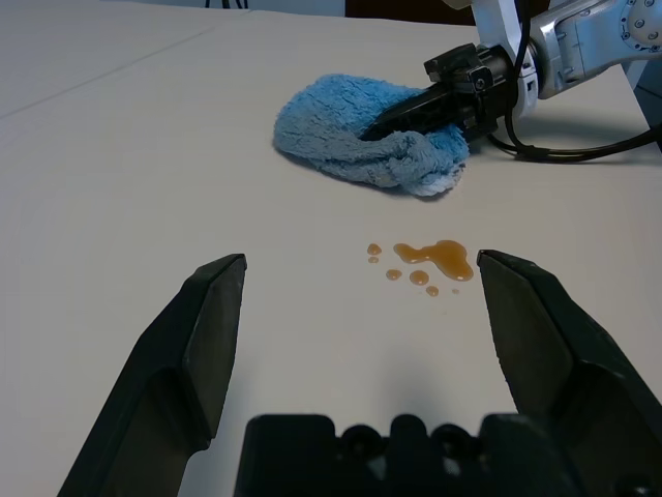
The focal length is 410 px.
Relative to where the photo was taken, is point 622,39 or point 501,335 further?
point 622,39

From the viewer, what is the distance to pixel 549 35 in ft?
1.003

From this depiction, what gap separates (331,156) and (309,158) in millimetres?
25

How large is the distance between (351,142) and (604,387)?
259 mm

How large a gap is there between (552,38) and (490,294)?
0.286 metres

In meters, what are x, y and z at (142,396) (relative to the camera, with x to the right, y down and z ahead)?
(-0.033, 0.026, 0.071)

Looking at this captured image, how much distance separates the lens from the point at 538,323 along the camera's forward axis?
3.47 inches

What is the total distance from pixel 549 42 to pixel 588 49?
0.029 meters

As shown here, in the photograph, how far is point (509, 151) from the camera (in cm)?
35.5

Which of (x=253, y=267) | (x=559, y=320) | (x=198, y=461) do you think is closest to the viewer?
(x=559, y=320)

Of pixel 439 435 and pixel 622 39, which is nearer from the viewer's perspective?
pixel 439 435

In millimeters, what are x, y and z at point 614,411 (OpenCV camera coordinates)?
(48, 28, 69)

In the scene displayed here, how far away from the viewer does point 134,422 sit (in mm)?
69

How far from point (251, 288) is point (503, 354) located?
0.495 feet

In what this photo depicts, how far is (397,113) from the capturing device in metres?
0.299

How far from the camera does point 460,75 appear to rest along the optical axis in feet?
0.980

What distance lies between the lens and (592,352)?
0.074m

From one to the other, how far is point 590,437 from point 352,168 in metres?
0.257

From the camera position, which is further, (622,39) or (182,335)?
(622,39)

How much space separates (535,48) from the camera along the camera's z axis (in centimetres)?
31.2

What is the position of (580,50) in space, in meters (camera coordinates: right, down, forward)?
(0.189, -0.152, 0.308)

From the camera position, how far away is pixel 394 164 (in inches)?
11.44

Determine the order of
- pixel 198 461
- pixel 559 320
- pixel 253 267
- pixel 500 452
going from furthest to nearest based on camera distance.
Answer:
pixel 253 267 → pixel 198 461 → pixel 559 320 → pixel 500 452
